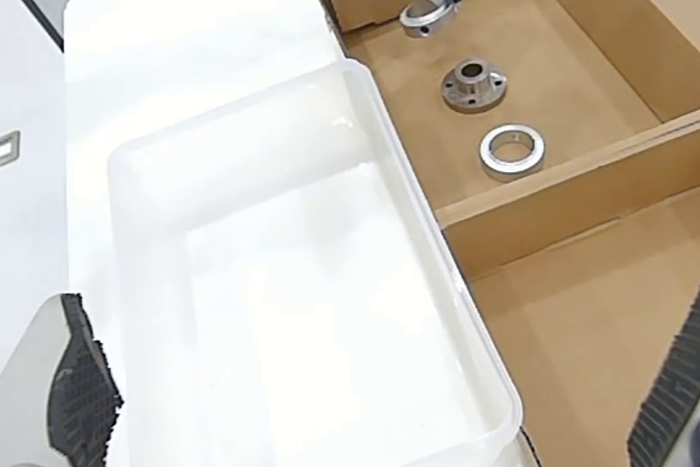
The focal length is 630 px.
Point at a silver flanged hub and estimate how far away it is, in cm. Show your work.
Pixel: (476, 84)
Edge pixels: (441, 86), (506, 86)
Size in the image = 506 − 441 = 65 px
True size ≈ 5.6 cm
Depth = focal length × true size ÷ size in the image = 630 × 5.6 ÷ 65 = 54.3 cm
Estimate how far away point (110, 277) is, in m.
0.511
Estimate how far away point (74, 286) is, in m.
0.513
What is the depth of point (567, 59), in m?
0.547
